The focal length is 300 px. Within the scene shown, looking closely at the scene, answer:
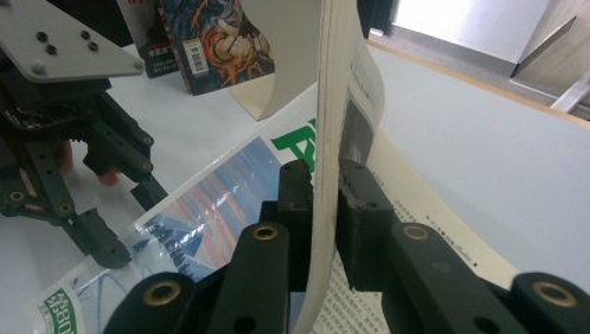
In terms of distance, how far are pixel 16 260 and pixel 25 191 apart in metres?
0.111

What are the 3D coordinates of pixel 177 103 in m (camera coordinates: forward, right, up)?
(0.377, -0.146, 0.078)

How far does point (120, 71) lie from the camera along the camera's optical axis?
17.1 cm

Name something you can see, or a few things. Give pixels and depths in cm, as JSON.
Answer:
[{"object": "curled sheet", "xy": [334, 68], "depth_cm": 7.1}]

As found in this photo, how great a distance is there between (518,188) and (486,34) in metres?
1.589

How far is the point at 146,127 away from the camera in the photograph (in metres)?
0.345

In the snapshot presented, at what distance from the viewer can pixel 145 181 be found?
21.8 cm

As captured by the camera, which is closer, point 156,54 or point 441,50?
point 156,54

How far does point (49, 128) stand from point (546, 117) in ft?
1.462

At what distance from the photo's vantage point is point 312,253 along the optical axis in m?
0.079

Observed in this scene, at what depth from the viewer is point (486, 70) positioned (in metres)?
1.543

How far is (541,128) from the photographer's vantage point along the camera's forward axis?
1.024 feet

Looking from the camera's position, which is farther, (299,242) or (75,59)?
(75,59)

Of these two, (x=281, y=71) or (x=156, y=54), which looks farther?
(x=156, y=54)

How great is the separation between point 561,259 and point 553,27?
189.6 cm

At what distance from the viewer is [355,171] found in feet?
0.308

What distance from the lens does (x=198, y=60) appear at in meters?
0.370

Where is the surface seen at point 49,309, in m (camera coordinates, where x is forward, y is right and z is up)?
(0.205, -0.167, -0.098)
